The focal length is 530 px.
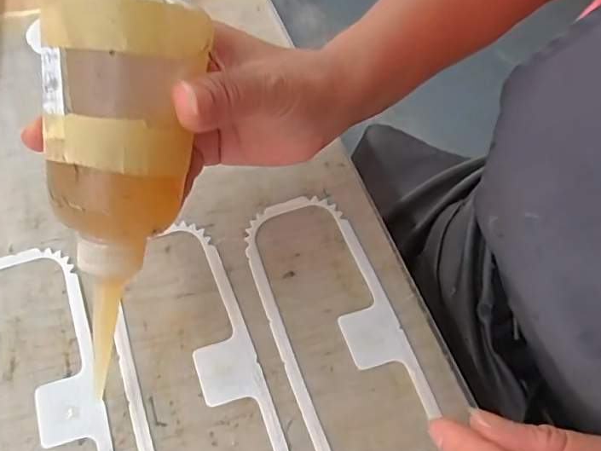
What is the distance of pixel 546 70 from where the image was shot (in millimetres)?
257

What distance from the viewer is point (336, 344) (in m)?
0.287

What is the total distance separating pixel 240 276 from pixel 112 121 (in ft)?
0.440

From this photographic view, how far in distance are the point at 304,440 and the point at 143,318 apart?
0.107 m

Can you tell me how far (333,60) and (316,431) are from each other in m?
0.192

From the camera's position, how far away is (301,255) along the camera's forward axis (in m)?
0.316

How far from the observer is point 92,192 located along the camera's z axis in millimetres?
198

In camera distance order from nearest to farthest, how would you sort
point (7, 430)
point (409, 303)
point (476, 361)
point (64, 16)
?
point (64, 16) < point (7, 430) < point (409, 303) < point (476, 361)

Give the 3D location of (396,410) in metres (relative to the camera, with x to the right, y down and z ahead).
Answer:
(0.049, 0.095, 0.272)

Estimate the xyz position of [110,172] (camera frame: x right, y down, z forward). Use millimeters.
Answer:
(-73, -20, 197)

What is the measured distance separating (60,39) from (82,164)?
4.5 cm

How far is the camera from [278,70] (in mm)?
248

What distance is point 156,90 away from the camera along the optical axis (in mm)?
196

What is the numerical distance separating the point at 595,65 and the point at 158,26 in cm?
17.8

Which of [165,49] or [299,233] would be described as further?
[299,233]

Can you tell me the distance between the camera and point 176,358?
0.272 metres

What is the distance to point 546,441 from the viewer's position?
214 millimetres

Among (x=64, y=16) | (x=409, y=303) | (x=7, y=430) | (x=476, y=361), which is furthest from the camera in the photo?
(x=476, y=361)

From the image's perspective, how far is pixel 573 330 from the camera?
0.244 metres

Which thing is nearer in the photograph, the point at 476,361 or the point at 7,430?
the point at 7,430

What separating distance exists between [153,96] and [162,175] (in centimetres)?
3.1

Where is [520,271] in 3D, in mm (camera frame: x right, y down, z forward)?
(102, 22, 259)
